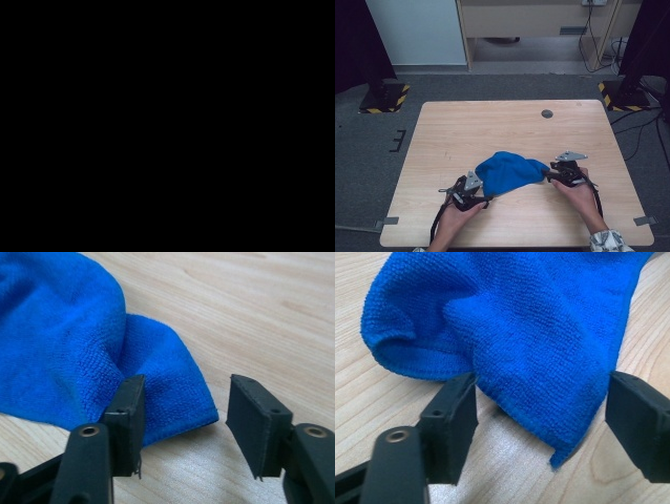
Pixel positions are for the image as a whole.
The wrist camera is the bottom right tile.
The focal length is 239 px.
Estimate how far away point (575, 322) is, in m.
0.10
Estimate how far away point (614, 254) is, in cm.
17.2
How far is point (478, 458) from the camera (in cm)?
11.0
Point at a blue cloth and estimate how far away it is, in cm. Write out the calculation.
Location: (543, 337)
Endpoints: (379, 273), (616, 358)
Size in pixels = sqrt((616 - 379)**2 + (358 - 273)**2) = 252 px
Actual size ~ 10.6 cm
Distance = focal length * actual size / size in pixels = 239 * 10.6 / 252 = 10.1 cm
